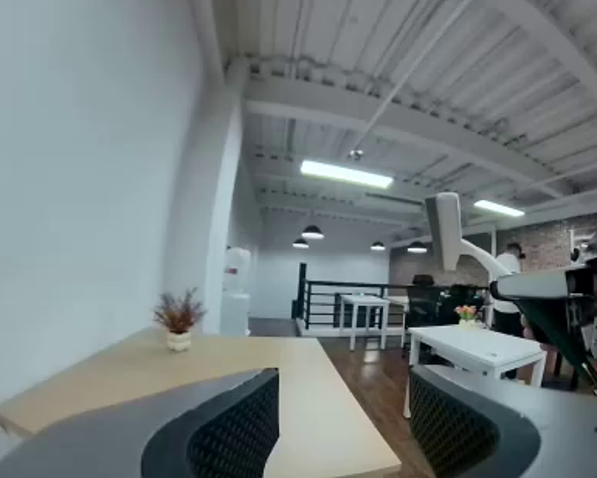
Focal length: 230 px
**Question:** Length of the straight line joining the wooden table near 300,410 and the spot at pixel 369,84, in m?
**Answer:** 2.562 m

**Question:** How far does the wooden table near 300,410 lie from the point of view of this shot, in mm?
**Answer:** 591 mm

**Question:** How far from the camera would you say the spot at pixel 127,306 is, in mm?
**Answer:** 1070 mm

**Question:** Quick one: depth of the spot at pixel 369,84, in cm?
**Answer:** 200.9 cm

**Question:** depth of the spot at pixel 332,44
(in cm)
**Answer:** 162.5 cm

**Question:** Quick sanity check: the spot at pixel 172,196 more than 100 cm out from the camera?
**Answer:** yes

